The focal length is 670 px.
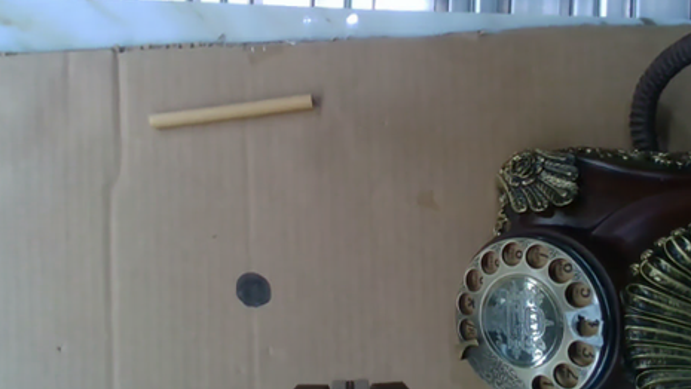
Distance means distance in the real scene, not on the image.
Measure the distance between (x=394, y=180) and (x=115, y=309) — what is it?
19.2 centimetres

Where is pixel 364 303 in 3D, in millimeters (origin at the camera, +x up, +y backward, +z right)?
(-68, -417, 12)

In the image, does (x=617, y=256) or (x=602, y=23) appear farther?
(x=602, y=23)

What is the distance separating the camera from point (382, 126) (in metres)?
0.422

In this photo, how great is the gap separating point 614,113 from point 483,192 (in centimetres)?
9.5

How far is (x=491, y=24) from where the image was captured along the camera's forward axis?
42.9cm

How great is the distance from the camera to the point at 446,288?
16.34 inches

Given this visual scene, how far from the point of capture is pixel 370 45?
16.79 inches

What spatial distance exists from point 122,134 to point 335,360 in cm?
19.4

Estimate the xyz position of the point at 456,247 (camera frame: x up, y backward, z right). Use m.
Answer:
(-0.033, -0.416, 0.070)

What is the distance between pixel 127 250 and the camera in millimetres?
422

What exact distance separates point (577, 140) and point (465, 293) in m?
0.135

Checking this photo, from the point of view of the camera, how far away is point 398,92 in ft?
1.390

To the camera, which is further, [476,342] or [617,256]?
[476,342]

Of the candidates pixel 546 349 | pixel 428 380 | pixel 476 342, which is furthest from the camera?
pixel 428 380

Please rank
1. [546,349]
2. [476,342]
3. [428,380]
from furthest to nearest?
[428,380], [476,342], [546,349]

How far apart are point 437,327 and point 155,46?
250 mm

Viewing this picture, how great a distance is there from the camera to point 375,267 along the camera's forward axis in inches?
16.44

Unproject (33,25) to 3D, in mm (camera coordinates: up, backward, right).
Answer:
(107, -436, -198)

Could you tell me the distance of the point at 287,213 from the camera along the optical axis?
0.421 metres

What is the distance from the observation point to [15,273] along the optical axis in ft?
1.384

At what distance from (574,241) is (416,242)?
11.8 cm

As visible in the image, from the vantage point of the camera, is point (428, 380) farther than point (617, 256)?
Yes
